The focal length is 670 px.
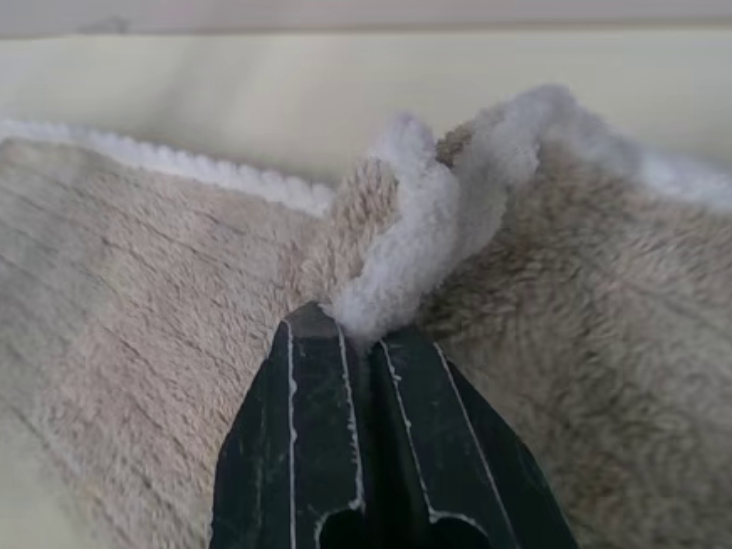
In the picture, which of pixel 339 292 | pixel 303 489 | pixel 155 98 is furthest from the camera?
pixel 155 98

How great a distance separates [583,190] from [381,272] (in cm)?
3.9

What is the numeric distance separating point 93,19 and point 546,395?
32.6 centimetres

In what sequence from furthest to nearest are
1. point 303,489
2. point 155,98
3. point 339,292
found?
1. point 155,98
2. point 339,292
3. point 303,489

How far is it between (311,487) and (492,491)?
0.68 inches

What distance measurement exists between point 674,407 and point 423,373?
0.046 metres

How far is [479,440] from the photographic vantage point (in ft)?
0.226

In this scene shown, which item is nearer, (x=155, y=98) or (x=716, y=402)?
(x=716, y=402)

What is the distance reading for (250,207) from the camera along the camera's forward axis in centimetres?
15.2

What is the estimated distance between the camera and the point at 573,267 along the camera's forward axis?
4.03 inches

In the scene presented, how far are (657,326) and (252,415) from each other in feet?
0.218

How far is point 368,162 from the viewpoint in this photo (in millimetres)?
101

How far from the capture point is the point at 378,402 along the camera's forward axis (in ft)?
0.250

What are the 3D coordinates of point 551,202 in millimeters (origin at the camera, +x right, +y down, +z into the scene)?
(29, -11, 107)

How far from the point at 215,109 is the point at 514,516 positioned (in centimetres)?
19.0

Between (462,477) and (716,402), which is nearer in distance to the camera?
(462,477)

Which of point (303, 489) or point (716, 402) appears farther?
point (716, 402)

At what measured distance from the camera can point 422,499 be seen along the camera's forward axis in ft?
0.206

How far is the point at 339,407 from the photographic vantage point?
6.9 cm

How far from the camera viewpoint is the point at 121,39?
30.0 cm

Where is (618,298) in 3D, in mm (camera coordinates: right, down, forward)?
(35, 3, 98)

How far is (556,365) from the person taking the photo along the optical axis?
9.7 cm

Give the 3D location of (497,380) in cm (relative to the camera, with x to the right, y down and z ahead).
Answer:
(1.9, 1.5, 9.9)
